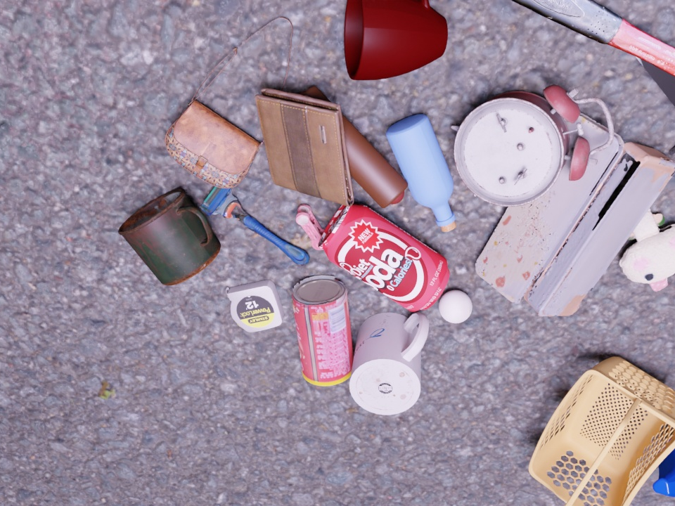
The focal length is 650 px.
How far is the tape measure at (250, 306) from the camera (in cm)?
81.1
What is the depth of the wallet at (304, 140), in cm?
67.3
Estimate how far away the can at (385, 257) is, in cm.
73.4
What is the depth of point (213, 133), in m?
0.659
